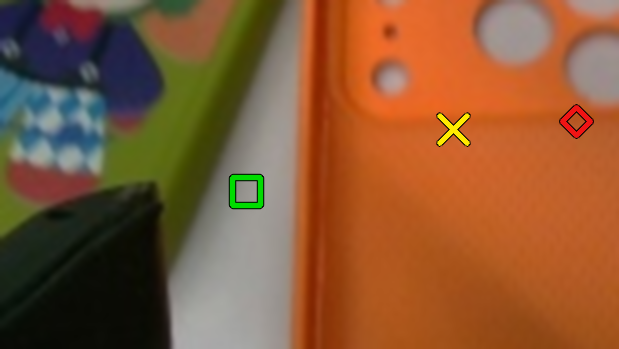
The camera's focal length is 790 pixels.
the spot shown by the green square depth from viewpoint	16.1 cm.
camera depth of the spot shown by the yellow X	15.3 cm.
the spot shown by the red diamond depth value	14.7 cm.
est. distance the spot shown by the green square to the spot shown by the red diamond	6.6 cm.
